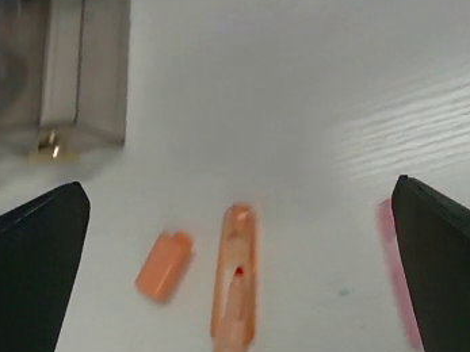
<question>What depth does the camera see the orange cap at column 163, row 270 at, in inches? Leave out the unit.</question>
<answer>13.6</answer>
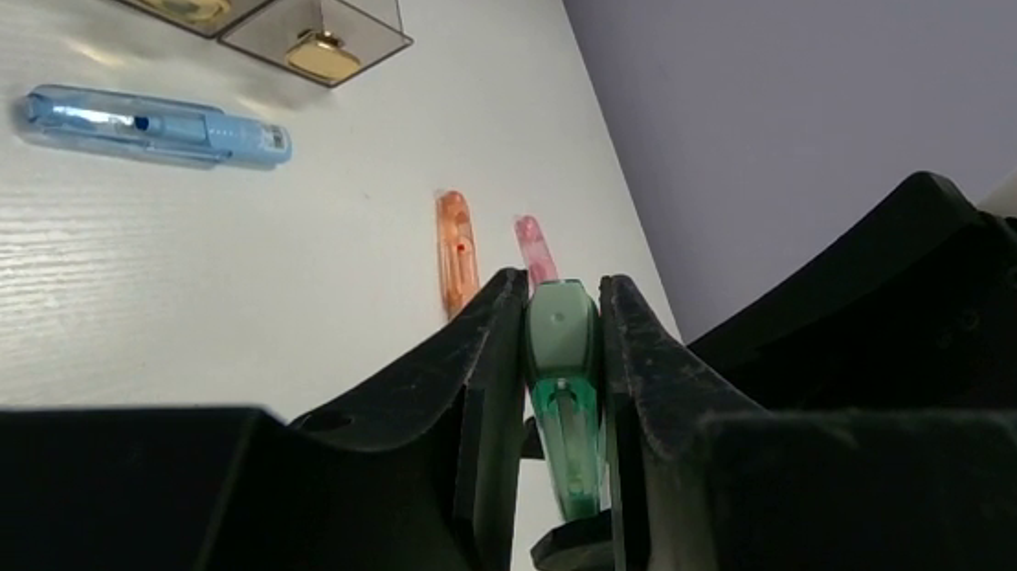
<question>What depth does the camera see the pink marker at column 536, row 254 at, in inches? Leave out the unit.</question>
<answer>22.3</answer>
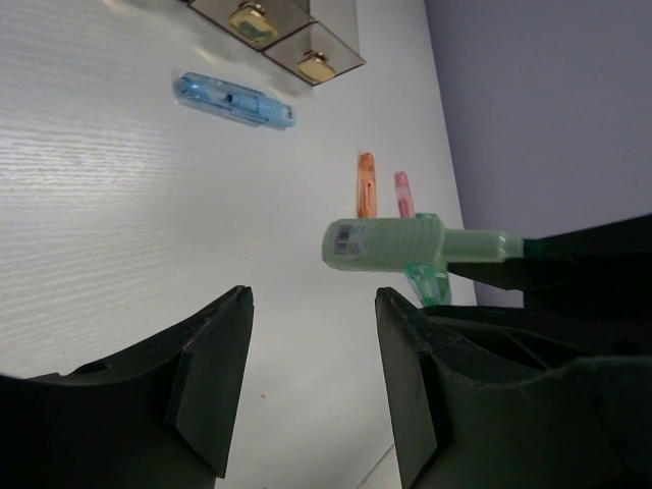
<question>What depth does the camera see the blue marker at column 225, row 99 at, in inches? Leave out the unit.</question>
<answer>12.4</answer>
